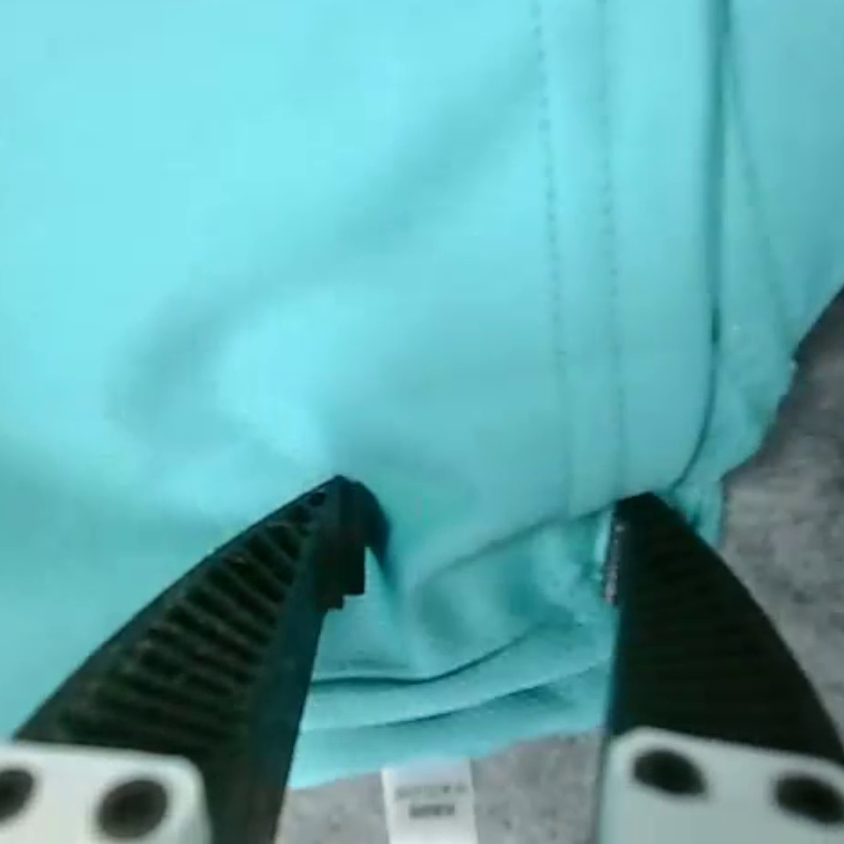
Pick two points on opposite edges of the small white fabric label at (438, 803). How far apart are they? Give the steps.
Actual size ≈ 1.6 cm
Edge pixels: (386, 808), (473, 801)
Size in the image = sqrt((473 - 386)^2 + (808 - 801)^2) = 87 px
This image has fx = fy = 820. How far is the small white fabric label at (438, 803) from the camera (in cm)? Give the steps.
Depth = focal length * actual size / size in the image = 820 * 1.6 / 87 = 15.1 cm
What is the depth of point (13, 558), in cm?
13.8
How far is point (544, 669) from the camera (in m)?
0.129
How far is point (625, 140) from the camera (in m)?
0.103
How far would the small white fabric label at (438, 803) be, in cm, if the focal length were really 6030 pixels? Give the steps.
Depth = focal length * actual size / size in the image = 6030 * 1.6 / 87 = 110.9 cm
